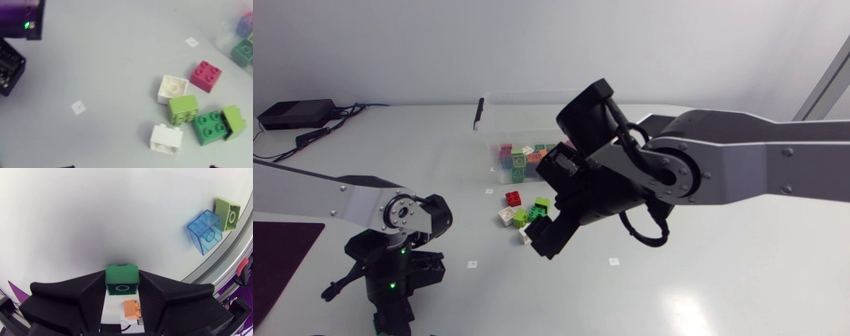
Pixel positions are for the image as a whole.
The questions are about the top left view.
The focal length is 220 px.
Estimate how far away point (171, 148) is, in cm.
25.7
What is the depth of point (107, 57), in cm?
32.0
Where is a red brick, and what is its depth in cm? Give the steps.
Pixel: (207, 74)
Edge pixels: (194, 70), (216, 82)
Size in the image = √((216 − 194)² + (82 − 70)²) = 25 px
Actual size ≈ 3.3 cm
Distance = focal length × actual size / size in the image = 220 × 3.3 / 25 = 29.0 cm
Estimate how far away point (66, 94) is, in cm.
29.4
